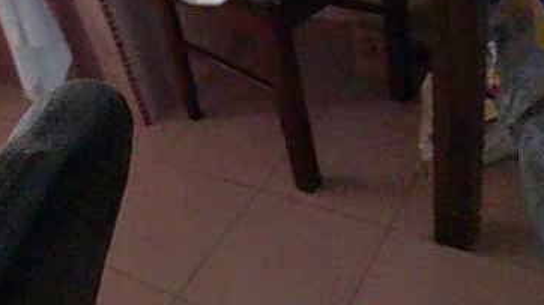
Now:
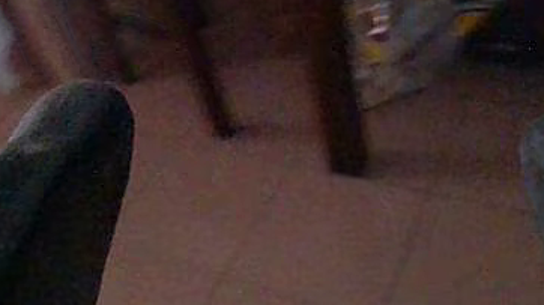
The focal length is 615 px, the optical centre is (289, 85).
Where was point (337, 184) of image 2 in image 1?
[439, 255]
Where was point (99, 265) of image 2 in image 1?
on the gripper
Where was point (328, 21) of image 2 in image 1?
[469, 79]
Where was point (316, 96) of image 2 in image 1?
[436, 160]
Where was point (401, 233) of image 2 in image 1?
out of view
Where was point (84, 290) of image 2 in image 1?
on the gripper
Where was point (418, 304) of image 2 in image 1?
out of view
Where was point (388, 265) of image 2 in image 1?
out of view
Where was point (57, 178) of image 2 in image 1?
on the gripper
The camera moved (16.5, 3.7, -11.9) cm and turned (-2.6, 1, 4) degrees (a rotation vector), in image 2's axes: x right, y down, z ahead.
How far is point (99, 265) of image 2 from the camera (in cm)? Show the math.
Match in image 1: it moves with the camera, so can't triangulate
Depth ≈ 8.9 cm
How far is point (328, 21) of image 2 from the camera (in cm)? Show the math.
Match in image 1: (469, 79)
Lens distortion: small
Corrected for the turn = (469, 79) rotated by (2.6, -1, -4) degrees = (456, 39)
Parallax in x = 456 − 328 = 128 px
Pixels from centre = 456 − 289 = 167 px
Depth = (focal length × move right − pixels from centre × move ahead) ÷ parallax = (615 × 16.5 − 167 × (-11.9)) ÷ 128 = (10147.5 − (-1987.3)) ÷ 128 = 12134.8 ÷ 128 = 94.8 cm
